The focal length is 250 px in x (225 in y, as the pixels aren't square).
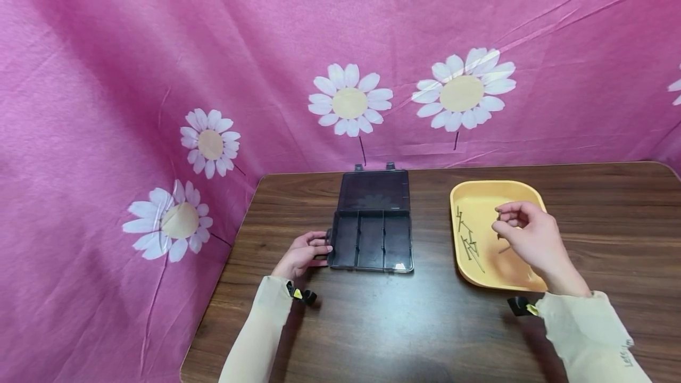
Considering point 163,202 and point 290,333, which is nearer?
point 163,202

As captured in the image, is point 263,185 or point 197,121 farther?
point 263,185

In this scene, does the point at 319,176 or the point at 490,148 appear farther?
the point at 319,176

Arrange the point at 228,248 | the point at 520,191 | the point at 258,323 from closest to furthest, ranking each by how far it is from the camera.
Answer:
the point at 258,323, the point at 520,191, the point at 228,248

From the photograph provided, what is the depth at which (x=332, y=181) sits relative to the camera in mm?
736

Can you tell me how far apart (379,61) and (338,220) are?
15.48 inches

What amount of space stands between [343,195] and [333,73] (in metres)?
0.33

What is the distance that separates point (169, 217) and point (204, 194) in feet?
0.40

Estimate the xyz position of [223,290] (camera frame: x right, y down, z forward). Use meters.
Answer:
(-0.273, 0.266, 0.597)

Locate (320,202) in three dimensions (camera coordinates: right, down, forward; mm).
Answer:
(-42, 32, 689)

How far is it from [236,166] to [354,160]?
0.33 m

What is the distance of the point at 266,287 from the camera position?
17.15 inches

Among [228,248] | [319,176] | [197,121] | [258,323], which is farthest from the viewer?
[319,176]

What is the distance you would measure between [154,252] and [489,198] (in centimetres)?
66.6

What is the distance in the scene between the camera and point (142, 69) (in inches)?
16.61

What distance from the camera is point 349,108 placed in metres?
0.55

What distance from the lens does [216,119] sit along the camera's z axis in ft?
1.96

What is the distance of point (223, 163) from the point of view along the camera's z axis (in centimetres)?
63.8

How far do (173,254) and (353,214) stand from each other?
0.40 meters

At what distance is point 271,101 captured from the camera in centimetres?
55.0

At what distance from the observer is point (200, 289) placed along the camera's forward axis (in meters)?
0.55

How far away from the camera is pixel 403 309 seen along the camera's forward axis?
0.48 m

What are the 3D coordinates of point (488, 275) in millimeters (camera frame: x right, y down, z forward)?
(298, 181, 475)
